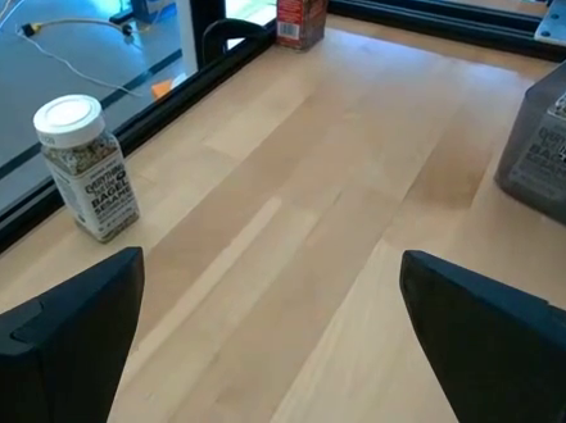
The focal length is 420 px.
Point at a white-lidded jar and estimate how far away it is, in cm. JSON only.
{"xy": [87, 167], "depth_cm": 28.5}
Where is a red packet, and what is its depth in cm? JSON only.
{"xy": [300, 7], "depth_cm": 49.2}
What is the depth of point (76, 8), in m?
2.963
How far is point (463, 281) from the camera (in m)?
0.083
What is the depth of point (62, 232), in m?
0.343
